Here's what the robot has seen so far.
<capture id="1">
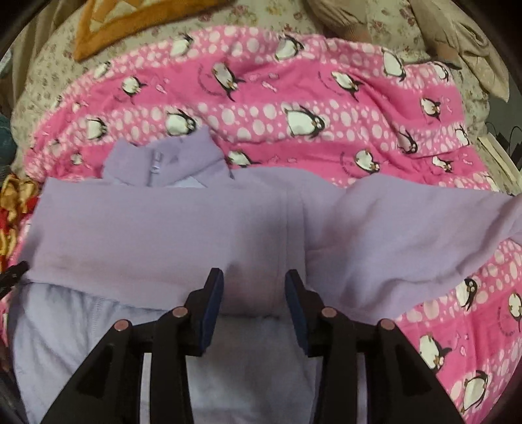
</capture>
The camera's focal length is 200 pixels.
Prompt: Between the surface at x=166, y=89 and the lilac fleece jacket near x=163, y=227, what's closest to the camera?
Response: lilac fleece jacket near x=163, y=227

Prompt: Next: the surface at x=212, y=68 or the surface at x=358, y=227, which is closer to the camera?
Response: surface at x=358, y=227

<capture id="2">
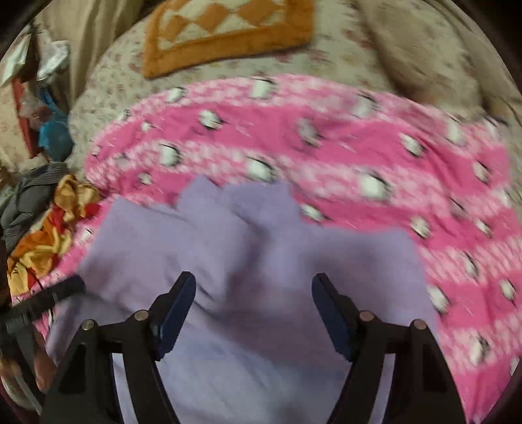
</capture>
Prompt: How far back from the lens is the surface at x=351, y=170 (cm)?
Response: 26.2

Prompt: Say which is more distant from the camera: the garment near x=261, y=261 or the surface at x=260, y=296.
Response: garment near x=261, y=261

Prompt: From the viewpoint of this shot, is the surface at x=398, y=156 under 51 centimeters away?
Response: Yes.

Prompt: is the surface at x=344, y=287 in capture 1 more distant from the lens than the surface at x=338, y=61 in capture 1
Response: No.

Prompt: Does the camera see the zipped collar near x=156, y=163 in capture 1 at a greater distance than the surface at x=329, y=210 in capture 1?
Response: Yes.

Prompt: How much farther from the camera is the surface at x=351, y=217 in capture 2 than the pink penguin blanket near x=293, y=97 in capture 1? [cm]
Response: 5.2

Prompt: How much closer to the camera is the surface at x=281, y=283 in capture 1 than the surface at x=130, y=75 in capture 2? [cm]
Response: 20.8

